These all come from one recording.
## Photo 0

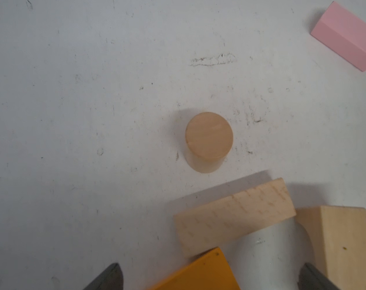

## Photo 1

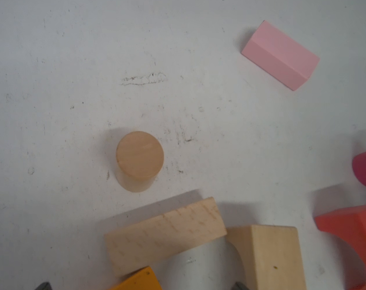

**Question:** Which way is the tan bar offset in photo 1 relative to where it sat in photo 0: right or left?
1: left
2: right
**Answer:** 1

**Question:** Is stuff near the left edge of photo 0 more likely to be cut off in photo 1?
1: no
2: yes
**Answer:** 2

